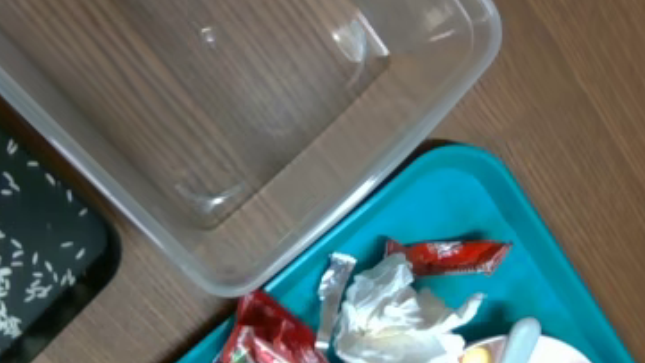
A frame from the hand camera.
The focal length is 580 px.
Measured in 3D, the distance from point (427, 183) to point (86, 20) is 22.2 cm.
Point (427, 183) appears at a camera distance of 37.6 cm.
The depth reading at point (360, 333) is 33.5 cm.
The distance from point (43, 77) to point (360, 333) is 22.4 cm.
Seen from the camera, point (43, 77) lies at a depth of 30.8 cm.
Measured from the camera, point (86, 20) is 31.6 cm away.
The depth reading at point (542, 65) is 39.9 cm.
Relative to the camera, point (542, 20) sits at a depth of 39.6 cm.
